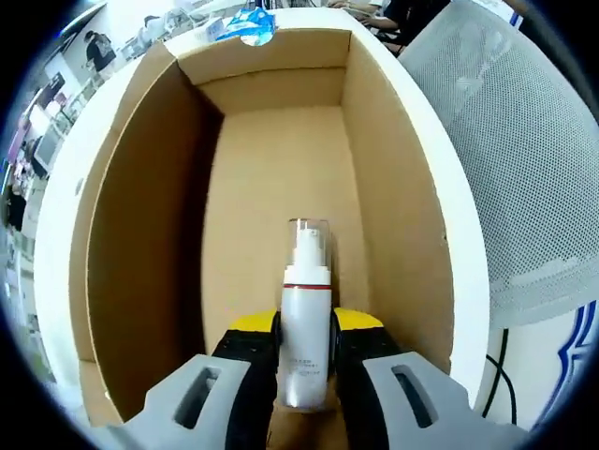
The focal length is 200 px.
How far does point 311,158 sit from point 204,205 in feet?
0.33

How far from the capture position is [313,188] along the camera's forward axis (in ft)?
0.51

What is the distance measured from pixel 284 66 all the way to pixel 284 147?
0.08 meters

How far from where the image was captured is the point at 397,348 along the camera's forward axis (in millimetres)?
61

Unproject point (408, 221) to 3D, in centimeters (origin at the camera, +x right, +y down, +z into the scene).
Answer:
(4.4, -0.1, 7.8)

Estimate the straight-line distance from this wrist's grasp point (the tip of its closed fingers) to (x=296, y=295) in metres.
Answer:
0.02

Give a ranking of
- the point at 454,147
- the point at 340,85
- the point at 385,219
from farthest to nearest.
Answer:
1. the point at 454,147
2. the point at 340,85
3. the point at 385,219

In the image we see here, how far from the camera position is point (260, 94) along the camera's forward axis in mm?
158

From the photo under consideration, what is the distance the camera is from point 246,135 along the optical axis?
0.559 feet

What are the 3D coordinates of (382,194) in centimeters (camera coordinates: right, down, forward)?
(4.3, -1.6, 10.6)

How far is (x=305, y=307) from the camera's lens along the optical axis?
102 millimetres

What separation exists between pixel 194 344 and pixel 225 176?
144 millimetres

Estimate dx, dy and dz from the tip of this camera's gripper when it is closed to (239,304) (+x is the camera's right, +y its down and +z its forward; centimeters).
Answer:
(-4.7, 0.8, 0.5)

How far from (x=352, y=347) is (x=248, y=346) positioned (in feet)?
0.14

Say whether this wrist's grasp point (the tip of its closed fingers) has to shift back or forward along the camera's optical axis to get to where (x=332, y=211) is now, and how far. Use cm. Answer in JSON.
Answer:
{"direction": "forward", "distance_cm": 2.6}

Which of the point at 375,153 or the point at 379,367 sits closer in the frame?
the point at 379,367

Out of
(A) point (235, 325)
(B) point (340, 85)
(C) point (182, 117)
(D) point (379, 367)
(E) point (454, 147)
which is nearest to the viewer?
(D) point (379, 367)

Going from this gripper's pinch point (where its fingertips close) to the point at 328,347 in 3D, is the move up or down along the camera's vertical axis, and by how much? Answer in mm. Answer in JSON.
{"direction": "down", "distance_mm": 18}

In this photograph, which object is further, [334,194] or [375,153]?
[334,194]

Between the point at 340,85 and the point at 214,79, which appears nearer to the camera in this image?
the point at 214,79

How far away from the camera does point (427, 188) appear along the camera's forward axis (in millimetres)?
62

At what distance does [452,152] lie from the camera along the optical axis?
17.3 cm

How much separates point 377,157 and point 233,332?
12.0 cm

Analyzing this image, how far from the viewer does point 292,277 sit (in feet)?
0.37

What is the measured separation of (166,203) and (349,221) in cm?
14.0

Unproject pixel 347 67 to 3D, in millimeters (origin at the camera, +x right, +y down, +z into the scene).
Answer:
(35, -134, 130)

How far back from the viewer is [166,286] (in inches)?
4.26
